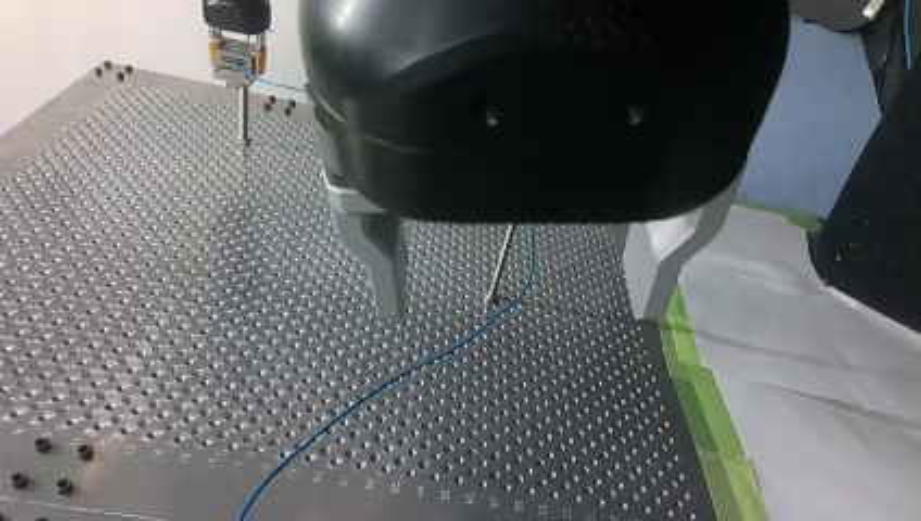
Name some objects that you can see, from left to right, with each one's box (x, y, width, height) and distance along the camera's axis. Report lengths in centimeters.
- thin metal rod: [239, 87, 11, 58], 84.4 cm
- thin metal rod: [484, 224, 33, 86], 71.2 cm
- green tape: [660, 289, 109, 232], 60.0 cm
- white paper sheet: [680, 208, 241, 313], 74.3 cm
- green tape: [736, 202, 85, 30], 109.5 cm

